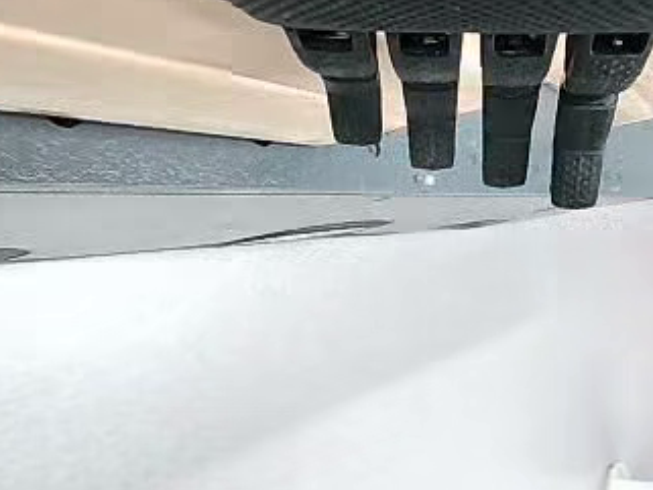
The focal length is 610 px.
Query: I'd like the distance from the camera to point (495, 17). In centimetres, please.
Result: Depth: 8.0 centimetres.
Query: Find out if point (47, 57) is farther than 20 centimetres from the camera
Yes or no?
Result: no
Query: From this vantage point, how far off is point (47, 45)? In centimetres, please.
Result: Its depth is about 14.2 centimetres.
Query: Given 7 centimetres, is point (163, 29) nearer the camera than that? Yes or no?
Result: no
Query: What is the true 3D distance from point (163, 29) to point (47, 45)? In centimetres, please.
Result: Just about 2.3 centimetres.
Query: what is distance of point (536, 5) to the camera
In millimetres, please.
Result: That's 75 millimetres.
